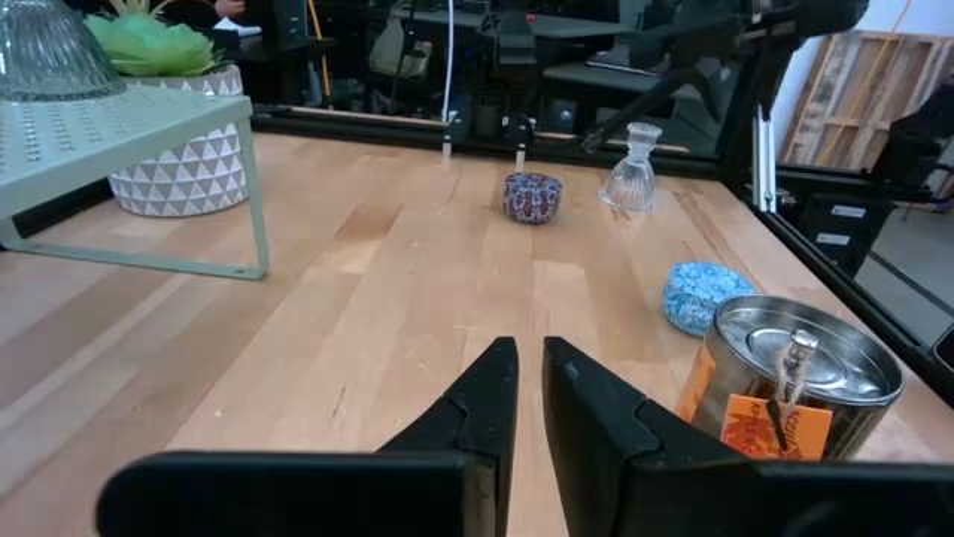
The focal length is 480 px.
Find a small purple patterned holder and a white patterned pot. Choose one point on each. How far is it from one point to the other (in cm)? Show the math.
Small purple patterned holder: at (531, 188), depth ~ 50.7 cm
White patterned pot: at (184, 184), depth ~ 45.4 cm
Difference across the image ~ 33.4 cm
Depth difference = 50.7 - 45.4 = 5.3 cm
Total distance = sqrt(difference across the image**2 + depth difference**2) = sqrt(33.4**2 + 5.3**2) = 33.8 cm
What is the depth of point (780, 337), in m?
0.226
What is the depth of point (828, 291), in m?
0.459
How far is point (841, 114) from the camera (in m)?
3.386
